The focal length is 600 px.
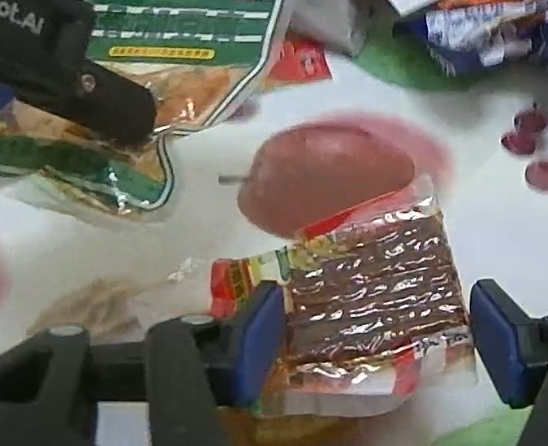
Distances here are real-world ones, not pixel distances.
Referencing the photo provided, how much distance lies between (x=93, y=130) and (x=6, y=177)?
3.9 centimetres

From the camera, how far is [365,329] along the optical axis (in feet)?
0.468

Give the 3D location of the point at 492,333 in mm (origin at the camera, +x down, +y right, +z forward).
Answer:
(22, 41, 108)

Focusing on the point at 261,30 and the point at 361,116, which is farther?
the point at 361,116

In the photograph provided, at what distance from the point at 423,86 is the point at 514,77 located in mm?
56

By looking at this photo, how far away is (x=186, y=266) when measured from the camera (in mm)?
262

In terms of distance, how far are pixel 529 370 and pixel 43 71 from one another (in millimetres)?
112

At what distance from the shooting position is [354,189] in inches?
11.15

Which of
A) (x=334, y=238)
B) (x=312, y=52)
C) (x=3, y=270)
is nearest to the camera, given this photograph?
(x=334, y=238)

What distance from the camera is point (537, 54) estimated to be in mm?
305

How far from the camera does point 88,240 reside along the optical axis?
10.92 inches

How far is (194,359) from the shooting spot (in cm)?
8.6

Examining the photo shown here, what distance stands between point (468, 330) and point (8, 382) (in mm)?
101

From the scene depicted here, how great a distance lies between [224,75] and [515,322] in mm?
159

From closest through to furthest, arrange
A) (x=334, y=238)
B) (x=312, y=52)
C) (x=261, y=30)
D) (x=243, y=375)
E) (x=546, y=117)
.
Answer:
(x=243, y=375)
(x=334, y=238)
(x=261, y=30)
(x=546, y=117)
(x=312, y=52)

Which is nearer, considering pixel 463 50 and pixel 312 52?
pixel 463 50

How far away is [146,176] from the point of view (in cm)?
18.7

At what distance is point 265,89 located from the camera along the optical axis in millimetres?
345

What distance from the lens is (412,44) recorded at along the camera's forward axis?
1.178ft

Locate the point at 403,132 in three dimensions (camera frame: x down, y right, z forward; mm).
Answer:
(-47, 67, 306)

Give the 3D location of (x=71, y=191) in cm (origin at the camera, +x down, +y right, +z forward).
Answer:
(-0.8, -6.4, 18.1)

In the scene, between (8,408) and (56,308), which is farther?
(56,308)

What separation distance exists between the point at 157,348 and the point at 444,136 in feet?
0.802
